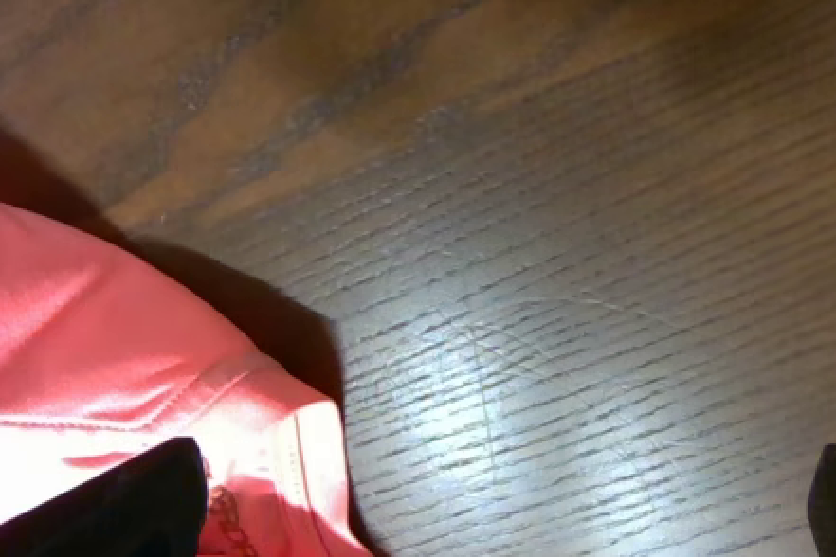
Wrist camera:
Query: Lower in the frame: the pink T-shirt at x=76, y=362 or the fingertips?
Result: The fingertips.
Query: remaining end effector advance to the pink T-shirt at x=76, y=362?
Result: Around 44 millimeters.
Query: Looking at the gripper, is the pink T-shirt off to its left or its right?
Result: Left.
